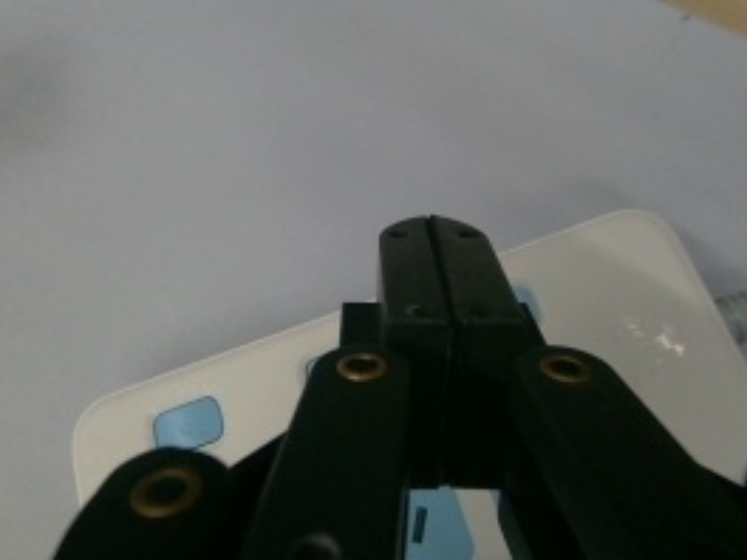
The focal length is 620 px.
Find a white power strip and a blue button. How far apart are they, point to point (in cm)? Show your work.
White power strip: pixel (604, 278), depth ≈ 15.7 cm
Blue button: pixel (188, 425), depth ≈ 15.8 cm
Gap in the image plane ≈ 11.3 cm
Depth gap = 15.8 − 15.7 = 0.1 cm
Straight-line distance = √(gap in the image plane² + depth gap²) = √(11.3² + 0.1²) = 11.3 cm
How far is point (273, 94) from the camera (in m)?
0.220
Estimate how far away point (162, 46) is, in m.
0.235
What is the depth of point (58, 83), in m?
0.237
